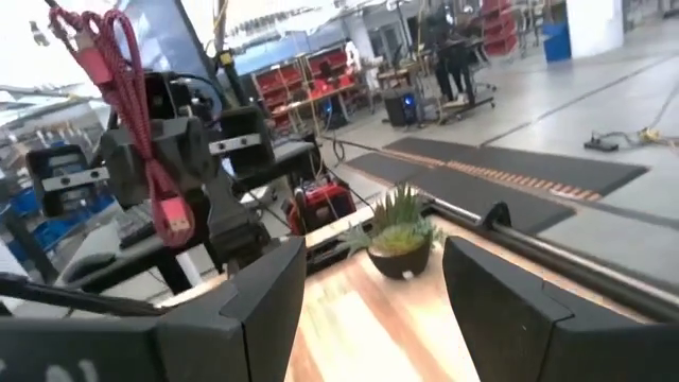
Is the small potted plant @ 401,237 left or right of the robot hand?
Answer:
Right.
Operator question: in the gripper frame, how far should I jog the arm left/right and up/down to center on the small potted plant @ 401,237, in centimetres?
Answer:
7.5 cm to the right / 19.0 cm down.
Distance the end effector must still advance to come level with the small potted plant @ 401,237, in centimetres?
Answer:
36.7 cm.
